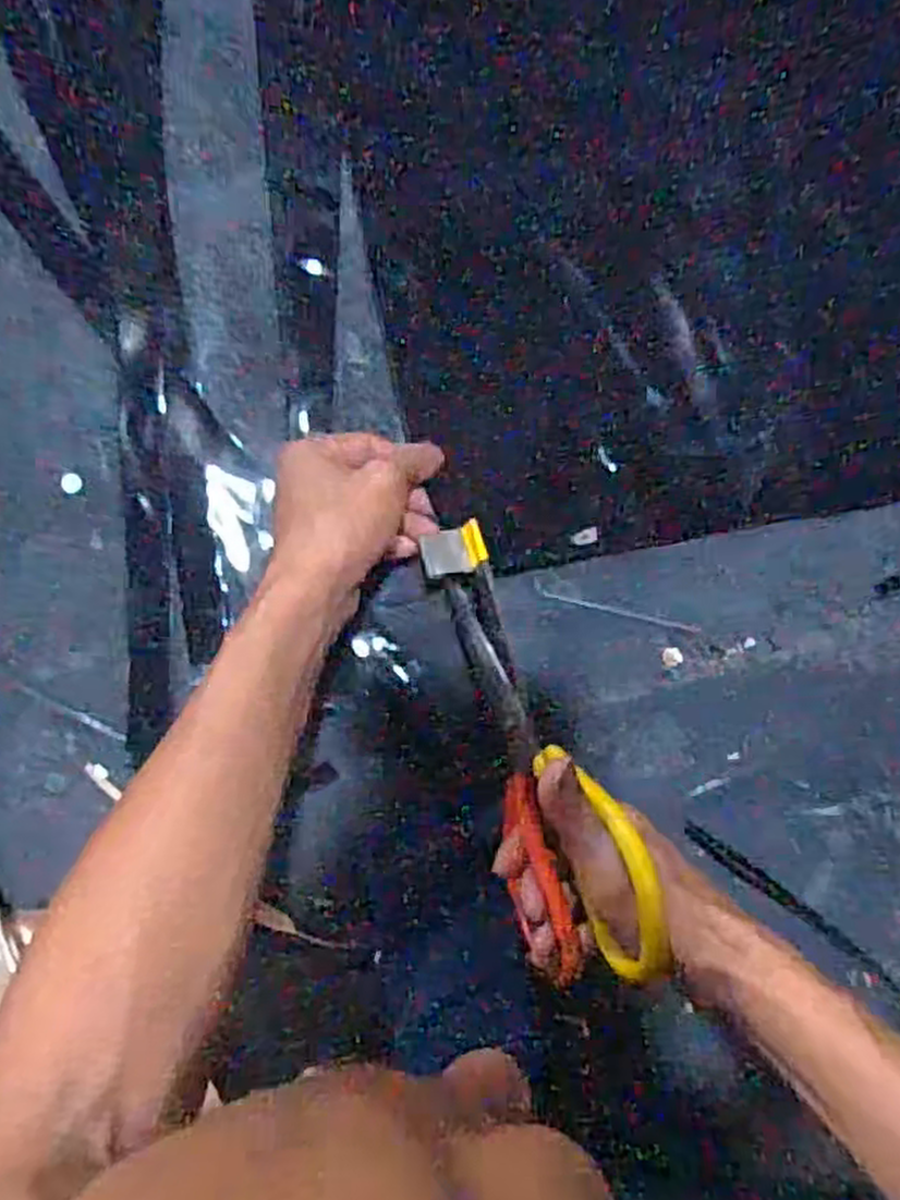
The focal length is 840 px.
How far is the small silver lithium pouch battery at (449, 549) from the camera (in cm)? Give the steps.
Opposite edges: (421, 563), (485, 542)
Real size ≈ 3.7 cm
Size in the image = √((485 − 421)² + (563 − 542)²) = 67 px
Distance = focal length × real size / size in the image = 840 × 3.7 / 67 = 46.4 cm
